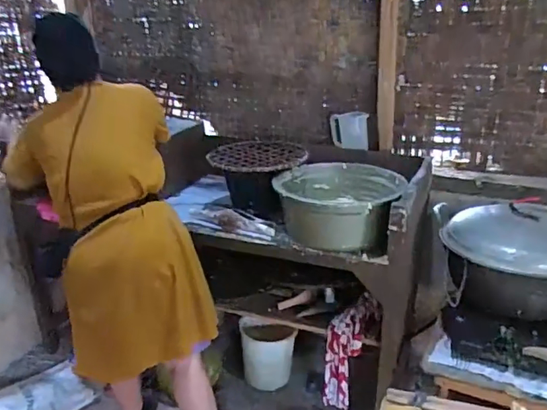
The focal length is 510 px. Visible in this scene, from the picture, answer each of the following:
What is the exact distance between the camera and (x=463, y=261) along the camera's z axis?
1.527 metres

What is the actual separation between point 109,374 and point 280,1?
159.6cm

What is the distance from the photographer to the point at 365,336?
5.410 ft

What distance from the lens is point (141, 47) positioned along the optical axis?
268.6cm

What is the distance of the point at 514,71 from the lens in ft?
6.170

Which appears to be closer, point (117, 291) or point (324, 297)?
point (117, 291)

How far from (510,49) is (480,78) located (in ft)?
0.453

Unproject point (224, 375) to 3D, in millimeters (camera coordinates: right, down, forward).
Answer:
(-200, 701, 2104)

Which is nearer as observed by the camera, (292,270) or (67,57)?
(67,57)

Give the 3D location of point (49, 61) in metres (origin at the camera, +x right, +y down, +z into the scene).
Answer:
(-0.684, -0.436, 1.557)

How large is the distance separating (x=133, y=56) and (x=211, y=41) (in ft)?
1.887

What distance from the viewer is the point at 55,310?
2.419 meters

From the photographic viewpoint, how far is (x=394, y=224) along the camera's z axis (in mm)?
1435

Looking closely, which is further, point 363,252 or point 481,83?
point 481,83

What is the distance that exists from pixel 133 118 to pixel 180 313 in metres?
0.596

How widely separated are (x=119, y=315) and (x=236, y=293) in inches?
20.09

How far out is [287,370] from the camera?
2.113 meters

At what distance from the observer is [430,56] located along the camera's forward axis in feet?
6.469

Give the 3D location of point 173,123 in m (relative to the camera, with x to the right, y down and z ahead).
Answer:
(-0.508, -0.411, 2.590)

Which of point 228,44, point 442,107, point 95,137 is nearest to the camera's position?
point 95,137

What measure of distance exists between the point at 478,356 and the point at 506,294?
200 mm

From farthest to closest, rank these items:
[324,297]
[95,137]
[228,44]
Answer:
[228,44] → [324,297] → [95,137]

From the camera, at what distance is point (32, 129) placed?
1598 millimetres
